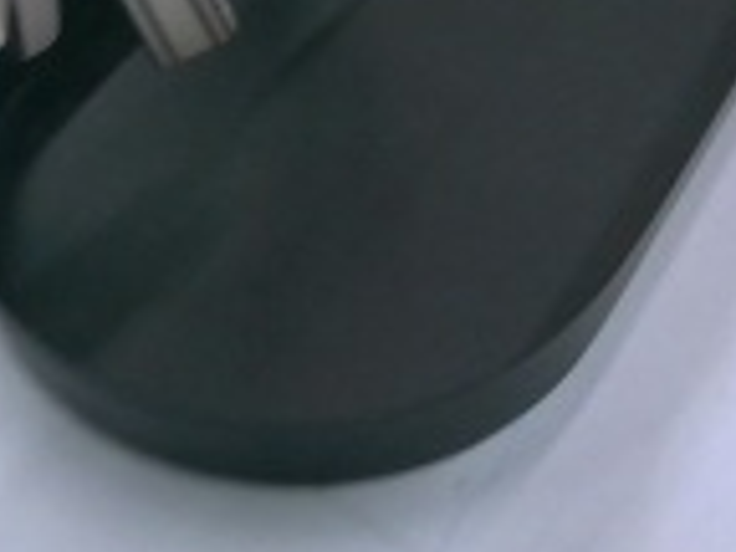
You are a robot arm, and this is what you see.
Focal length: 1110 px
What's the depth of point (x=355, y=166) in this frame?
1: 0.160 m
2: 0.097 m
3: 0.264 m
3
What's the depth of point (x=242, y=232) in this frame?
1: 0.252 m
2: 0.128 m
1
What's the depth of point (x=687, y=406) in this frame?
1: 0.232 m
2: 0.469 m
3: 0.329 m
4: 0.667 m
1
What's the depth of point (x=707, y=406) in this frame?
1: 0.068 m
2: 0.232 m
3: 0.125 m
2
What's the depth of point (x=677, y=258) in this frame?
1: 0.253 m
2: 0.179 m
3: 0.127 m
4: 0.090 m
1
